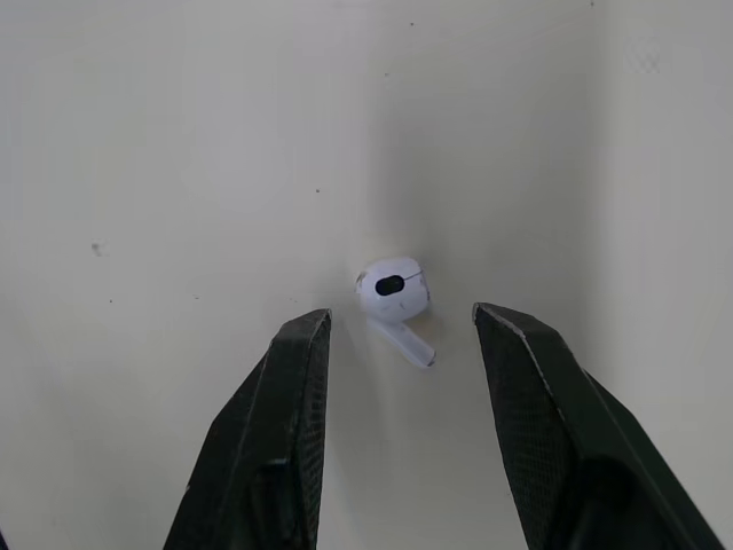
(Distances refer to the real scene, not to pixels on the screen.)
The segment joining the point at 615,209 and the point at 423,356 has a length of 5.8 centimetres.
The photo places the point at 615,209 at a depth of 10.5 centimetres.
The point at 423,356 appears at a camera distance of 10.6 centimetres.
The camera is separated from the point at 483,344 by 9.1 centimetres.
The z-distance from the camera to the point at 380,282 is 10.1 centimetres.
As the crow flies, the point at 372,268 to the point at 615,55 is 7.1 centimetres.
